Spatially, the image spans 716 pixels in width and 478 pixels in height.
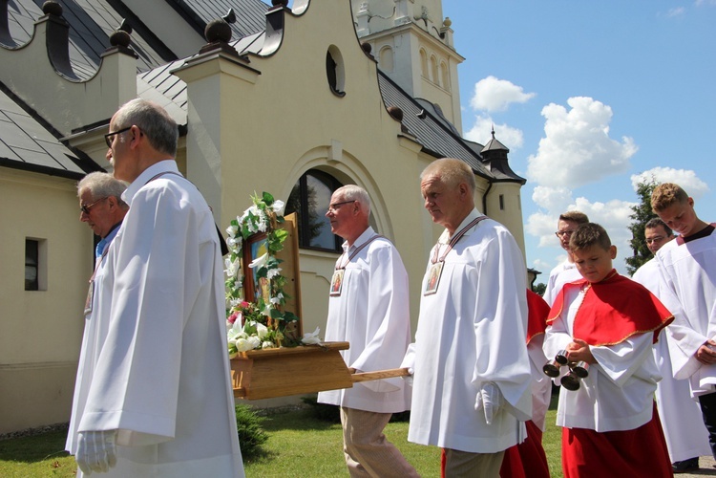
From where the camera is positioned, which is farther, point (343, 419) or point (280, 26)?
point (280, 26)

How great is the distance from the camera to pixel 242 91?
1238cm

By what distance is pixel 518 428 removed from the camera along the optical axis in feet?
13.4

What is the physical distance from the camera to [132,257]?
9.34 feet

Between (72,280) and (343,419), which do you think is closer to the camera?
(343,419)

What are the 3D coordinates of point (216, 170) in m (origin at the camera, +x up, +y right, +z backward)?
(1.12, -2.33, -11.84)

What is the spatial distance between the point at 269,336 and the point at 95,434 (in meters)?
2.03

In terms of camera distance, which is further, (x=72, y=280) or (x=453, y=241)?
(x=72, y=280)

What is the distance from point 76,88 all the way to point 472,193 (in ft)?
35.4

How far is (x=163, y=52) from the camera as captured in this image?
17656 millimetres

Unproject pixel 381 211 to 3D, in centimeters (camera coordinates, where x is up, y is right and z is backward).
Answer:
(61, 52, -1606)

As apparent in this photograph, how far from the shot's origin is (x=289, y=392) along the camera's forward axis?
4.41m

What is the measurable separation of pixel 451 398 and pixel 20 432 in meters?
8.75

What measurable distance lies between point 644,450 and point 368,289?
214 centimetres

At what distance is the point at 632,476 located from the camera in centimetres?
446

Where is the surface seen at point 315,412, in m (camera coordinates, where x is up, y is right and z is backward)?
(-2.83, -0.69, -11.75)

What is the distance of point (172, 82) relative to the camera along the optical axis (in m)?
13.8

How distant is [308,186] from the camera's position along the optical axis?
572 inches

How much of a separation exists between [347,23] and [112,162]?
43.0 feet

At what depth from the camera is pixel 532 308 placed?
5.61 metres

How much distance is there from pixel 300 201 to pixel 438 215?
1000 cm

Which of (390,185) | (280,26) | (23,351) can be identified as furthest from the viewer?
(390,185)

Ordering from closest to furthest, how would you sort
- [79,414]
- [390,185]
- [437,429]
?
[79,414] → [437,429] → [390,185]
